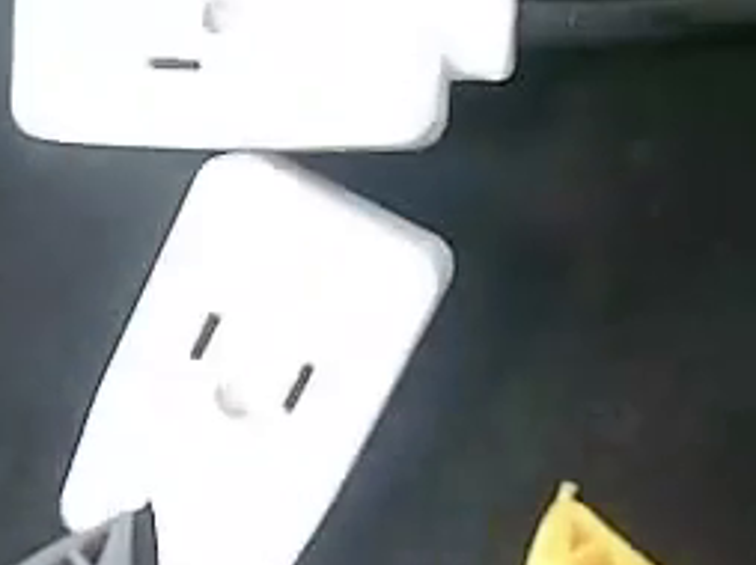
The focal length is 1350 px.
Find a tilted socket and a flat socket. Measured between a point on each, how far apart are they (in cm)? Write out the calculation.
Tilted socket: pixel (257, 376), depth ~ 15.3 cm
Flat socket: pixel (236, 10), depth ~ 15.4 cm
Gap in the image plane ~ 4.2 cm
Depth gap = 15.4 - 15.3 = 0.1 cm
Distance = sqrt(gap in the image plane**2 + depth gap**2) = sqrt(4.2**2 + 0.1**2) = 4.2 cm
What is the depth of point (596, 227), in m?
0.16
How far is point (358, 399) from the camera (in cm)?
15.1
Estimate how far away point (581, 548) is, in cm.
12.3
